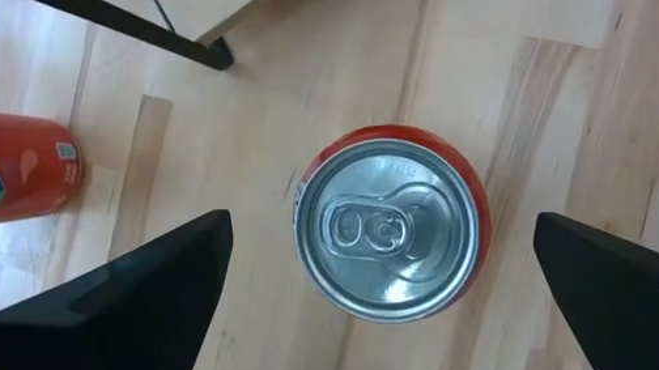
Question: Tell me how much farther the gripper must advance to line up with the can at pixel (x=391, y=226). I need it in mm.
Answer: roughly 13 millimetres

